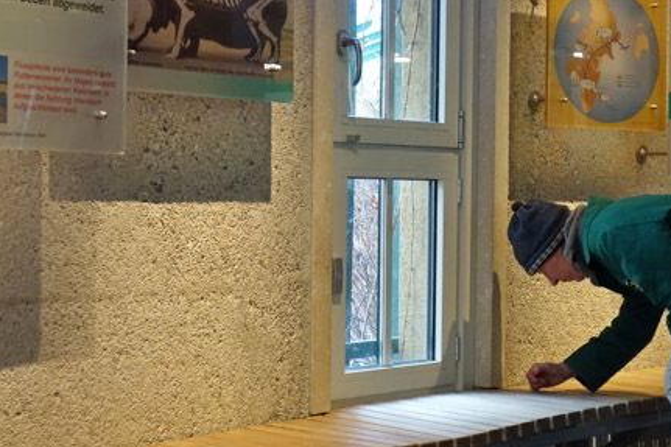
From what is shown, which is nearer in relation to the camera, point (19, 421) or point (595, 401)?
point (19, 421)

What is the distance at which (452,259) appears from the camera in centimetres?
611

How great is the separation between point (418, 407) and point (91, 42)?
1886 millimetres

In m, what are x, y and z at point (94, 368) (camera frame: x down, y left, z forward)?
(0.44, 0.73, 4.75)

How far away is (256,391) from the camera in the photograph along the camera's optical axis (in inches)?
207

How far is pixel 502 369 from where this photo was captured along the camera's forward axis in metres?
6.24

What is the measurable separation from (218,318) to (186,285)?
0.19 meters

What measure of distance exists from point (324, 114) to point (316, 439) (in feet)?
3.91

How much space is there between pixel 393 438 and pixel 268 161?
3.40 ft

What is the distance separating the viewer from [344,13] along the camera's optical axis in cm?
565

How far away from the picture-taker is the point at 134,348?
4.87m

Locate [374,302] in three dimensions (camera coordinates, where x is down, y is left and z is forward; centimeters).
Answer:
(30, -15, 585)

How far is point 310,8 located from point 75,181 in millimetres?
1192

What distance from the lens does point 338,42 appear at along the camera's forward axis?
222 inches

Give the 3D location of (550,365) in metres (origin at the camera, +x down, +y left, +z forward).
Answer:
(0.52, -0.80, 5.75)

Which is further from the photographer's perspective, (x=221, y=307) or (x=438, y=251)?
(x=438, y=251)

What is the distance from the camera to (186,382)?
503 centimetres

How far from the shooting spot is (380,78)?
5.88m

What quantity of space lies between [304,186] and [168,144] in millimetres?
626

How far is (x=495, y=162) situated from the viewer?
6127 millimetres
